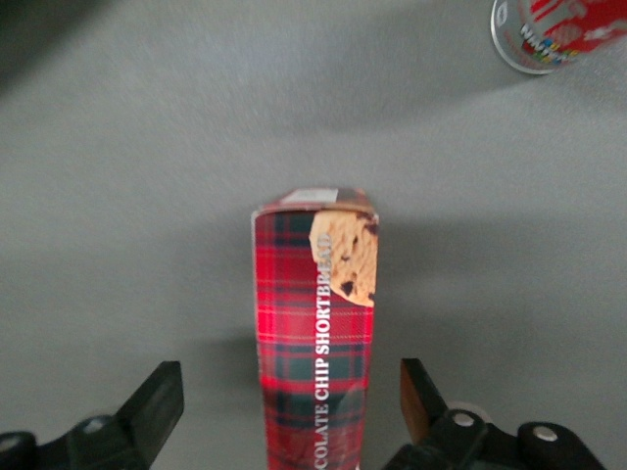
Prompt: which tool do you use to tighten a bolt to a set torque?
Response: A torque wrench

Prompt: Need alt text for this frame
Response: A red tartan box of chocolate chip shortbread sits between two black gripper fingers on a grey surface.

Prompt: Can you tell how far the box @ <315, 332> is from the camera in meters? Reply in plain English.
Response: Judging by eye, the box @ <315, 332> is 0.144 metres from the camera.

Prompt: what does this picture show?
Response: It shows a gripper's view of a plaid chocolate chip shortbread box on a grey surface, with part of a red and clear item in the top right corner.

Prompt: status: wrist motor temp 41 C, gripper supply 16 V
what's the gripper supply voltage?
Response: 16 V

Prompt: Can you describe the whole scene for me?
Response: A red tartan shortbread box lies on a plain grey surface, with black gripper fingers on either side at the bottom of the frame. A clear and red item, possibly a cup or container, is partly visible in the top right corner. Soft shadows fall across the surface.

